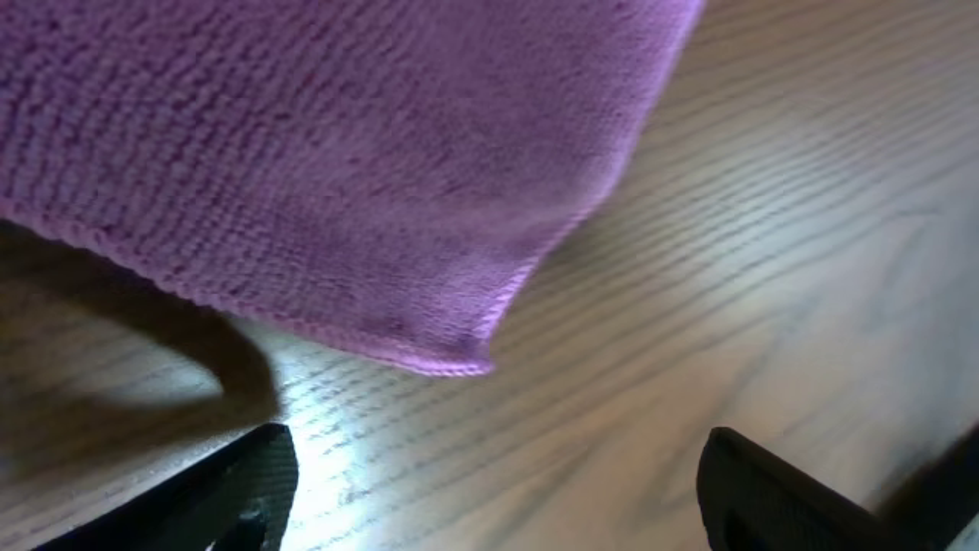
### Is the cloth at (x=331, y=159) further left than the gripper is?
Yes.

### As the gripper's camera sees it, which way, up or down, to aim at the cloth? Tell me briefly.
Up, as the camera sees it.

